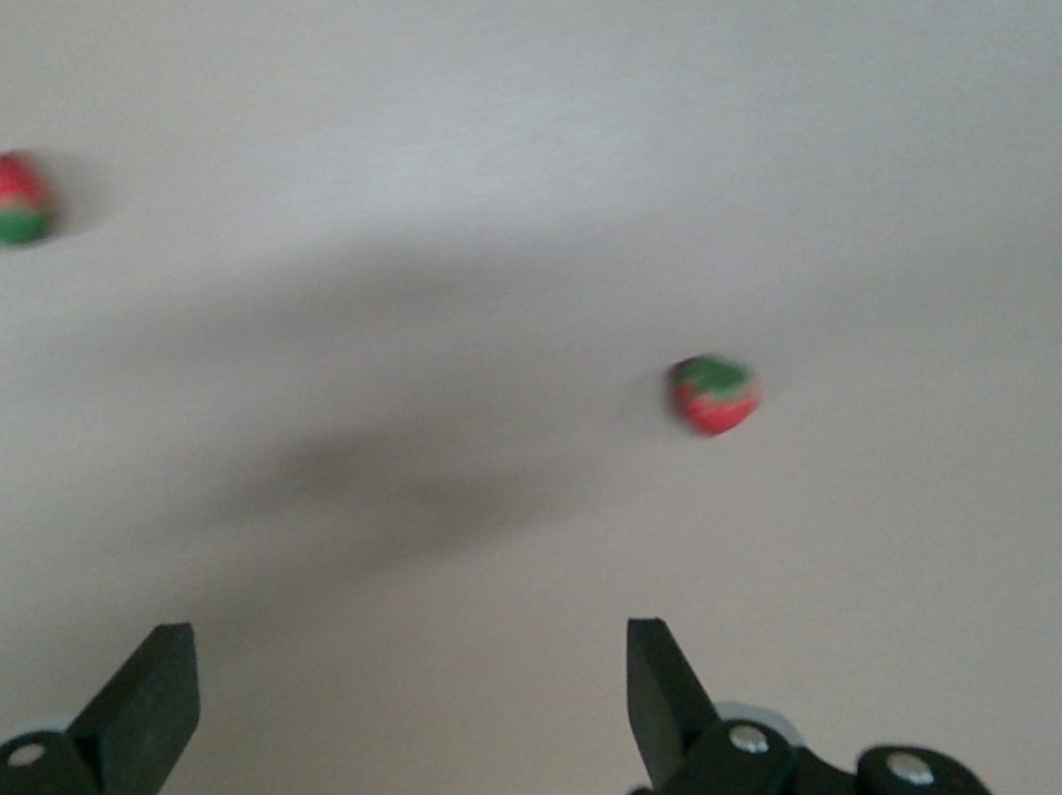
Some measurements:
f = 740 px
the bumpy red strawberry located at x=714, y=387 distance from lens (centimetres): 31.4
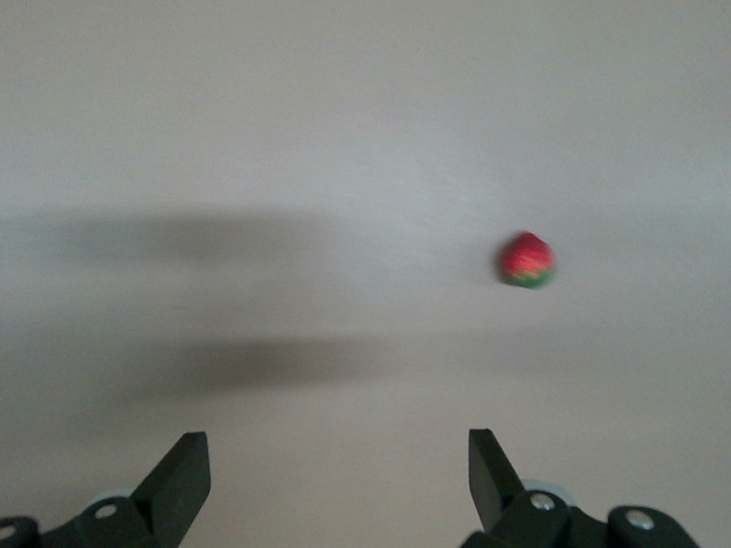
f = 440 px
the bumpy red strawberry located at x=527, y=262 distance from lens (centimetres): 28.5
